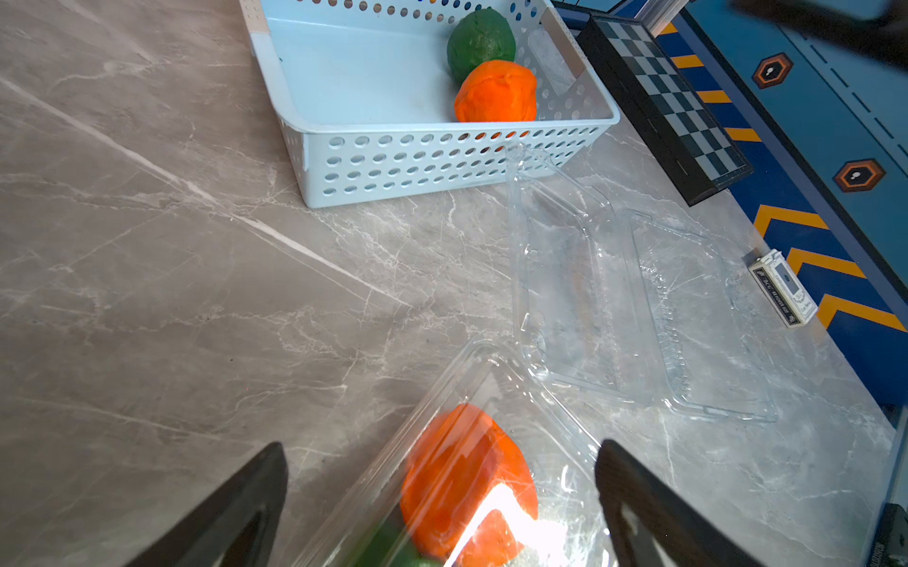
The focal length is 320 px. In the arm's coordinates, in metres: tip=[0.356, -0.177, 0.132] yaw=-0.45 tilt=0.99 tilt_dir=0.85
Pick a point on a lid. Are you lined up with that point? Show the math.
Lid: pixel (477, 489)
Going straight down, the gripper lands at: (374, 454)
Error right in the image: about 0.043 m
Error up in the image: about -0.015 m
Image right, in the arm's axes = (cos(yaw), sin(yaw)) = (cos(-0.45), sin(-0.45)) = (0.900, -0.435)
Image up, in the arm's axes = (-sin(yaw), cos(yaw)) = (0.435, 0.900)
Move = error right * image right + error up * image up = 0.043 * (0.900, -0.435) + (-0.015) * (0.435, 0.900) = (0.032, -0.032) m
New position = tip + move = (0.356, -0.177) + (0.032, -0.032) = (0.388, -0.209) m
Length of the move = sqrt(0.032^2 + (-0.032)^2) = 0.045 m
Lined up (within 0.02 m)? 0.045 >= 0.02, so no
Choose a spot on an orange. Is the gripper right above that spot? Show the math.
Orange: pixel (496, 95)
Going straight down, the gripper lands at: (374, 454)
Error right in the image: about 0.068 m
Error up in the image: about 0.258 m
Image right, in the arm's axes = (cos(yaw), sin(yaw)) = (cos(-0.45), sin(-0.45)) = (0.900, -0.435)
Image up, in the arm's axes = (-sin(yaw), cos(yaw)) = (0.435, 0.900)
Move = error right * image right + error up * image up = 0.068 * (0.900, -0.435) + 0.258 * (0.435, 0.900) = (0.173, 0.203) m
New position = tip + move = (0.356, -0.177) + (0.173, 0.203) = (0.529, 0.026) m
Length of the move = sqrt(0.173^2 + 0.203^2) = 0.267 m
Lined up (within 0.02 m)? 0.267 >= 0.02, so no
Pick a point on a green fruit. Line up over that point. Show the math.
Green fruit: pixel (480, 42)
Going straight down, the gripper lands at: (374, 454)
Error right in the image: about 0.060 m
Error up in the image: about 0.338 m
Image right, in the arm's axes = (cos(yaw), sin(yaw)) = (cos(-0.45), sin(-0.45)) = (0.900, -0.435)
Image up, in the arm's axes = (-sin(yaw), cos(yaw)) = (0.435, 0.900)
Move = error right * image right + error up * image up = 0.060 * (0.900, -0.435) + 0.338 * (0.435, 0.900) = (0.201, 0.278) m
New position = tip + move = (0.356, -0.177) + (0.201, 0.278) = (0.557, 0.101) m
Length of the move = sqrt(0.201^2 + 0.278^2) = 0.343 m
Lined up to begin with (within 0.02 m)? 0.343 >= 0.02, so no
